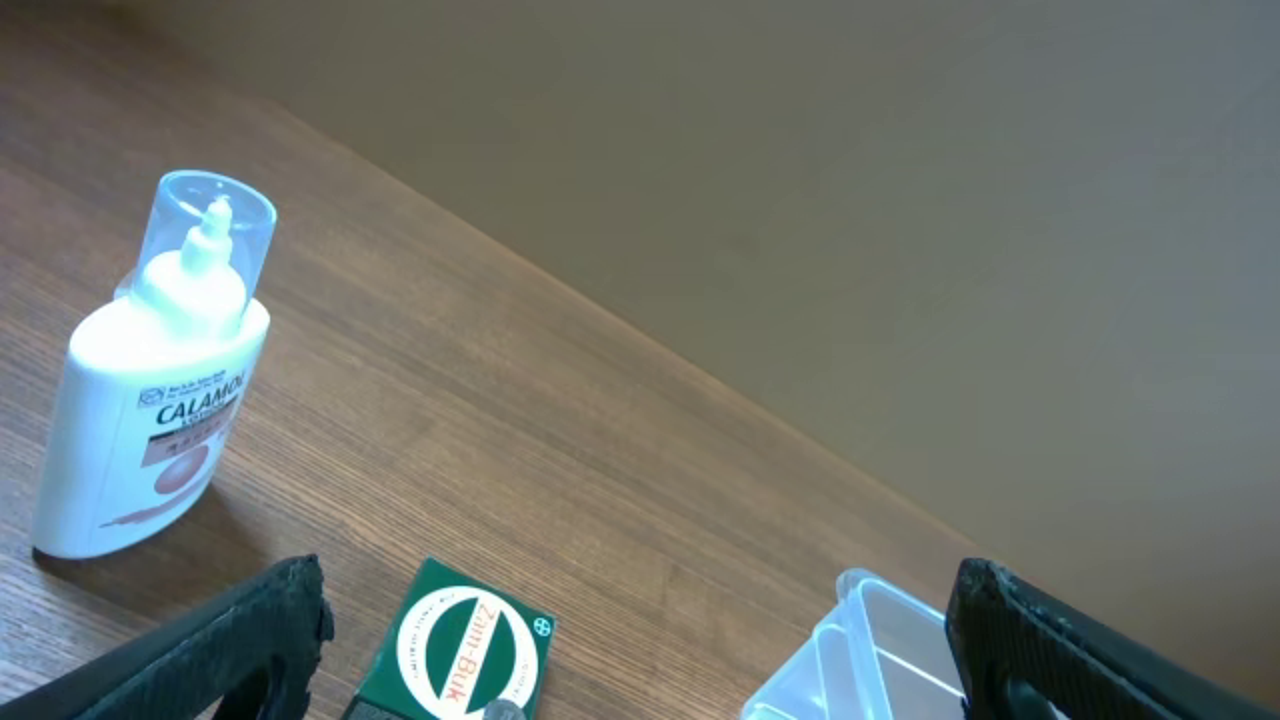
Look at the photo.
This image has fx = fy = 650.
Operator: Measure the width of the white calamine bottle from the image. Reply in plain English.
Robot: 5.4 cm or so.
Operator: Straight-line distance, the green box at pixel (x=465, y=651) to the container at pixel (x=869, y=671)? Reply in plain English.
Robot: It's about 15.1 cm.
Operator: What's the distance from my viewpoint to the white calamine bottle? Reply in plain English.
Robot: Roughly 18.6 cm.
